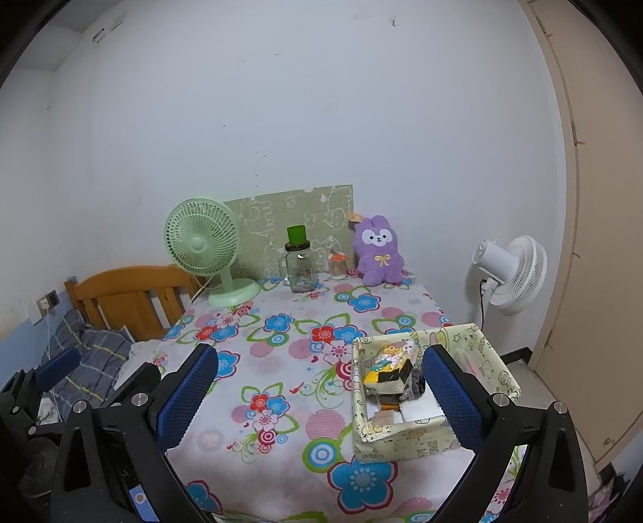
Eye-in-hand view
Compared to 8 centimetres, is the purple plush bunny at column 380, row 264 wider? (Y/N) Y
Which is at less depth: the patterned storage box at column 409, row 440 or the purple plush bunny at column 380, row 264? patterned storage box
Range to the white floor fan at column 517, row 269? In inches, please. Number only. 24.4
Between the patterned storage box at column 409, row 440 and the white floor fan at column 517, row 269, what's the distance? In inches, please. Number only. 28.2
